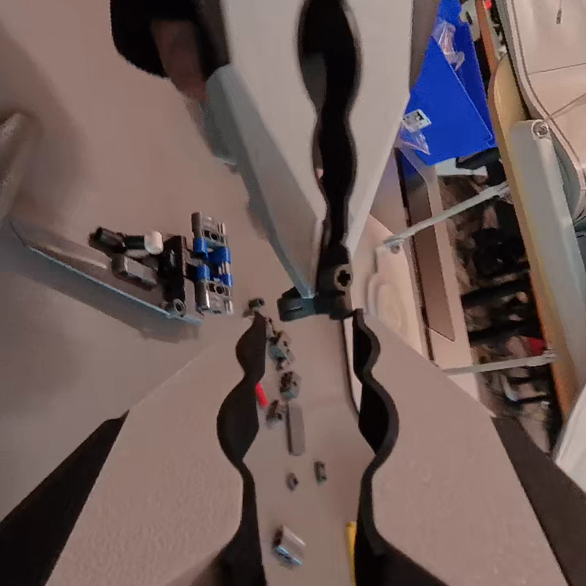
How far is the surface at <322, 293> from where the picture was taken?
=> 14.9 cm.
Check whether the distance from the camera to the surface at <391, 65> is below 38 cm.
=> Yes.
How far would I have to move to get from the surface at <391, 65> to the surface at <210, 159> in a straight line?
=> 20.6 cm.
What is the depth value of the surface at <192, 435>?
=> 8.7 cm.
